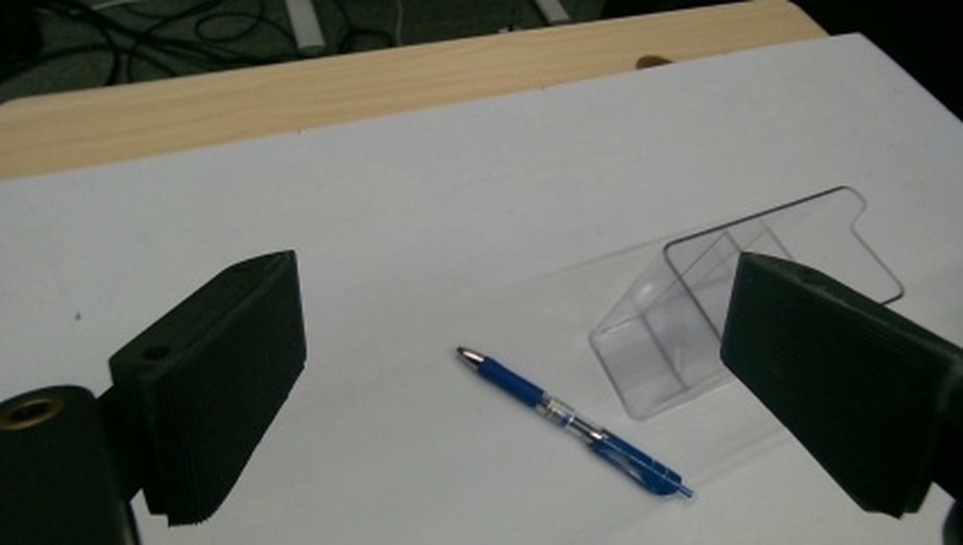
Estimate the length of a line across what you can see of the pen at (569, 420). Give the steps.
Actual size ≈ 14.8 cm
Opposite edges: (460, 347), (683, 496)
Size in pixels = √((683 − 460)² + (496 − 347)²) = 268 px
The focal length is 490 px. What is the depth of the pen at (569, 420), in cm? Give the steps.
Depth = focal length × actual size / size in pixels = 490 × 14.8 / 268 = 27.1 cm
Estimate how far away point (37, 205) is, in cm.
29.7
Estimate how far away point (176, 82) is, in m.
0.39
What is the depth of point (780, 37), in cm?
53.7
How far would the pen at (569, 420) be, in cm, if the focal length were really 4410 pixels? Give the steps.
Depth = focal length × actual size / size in pixels = 4410 × 14.8 / 268 = 243.5 cm
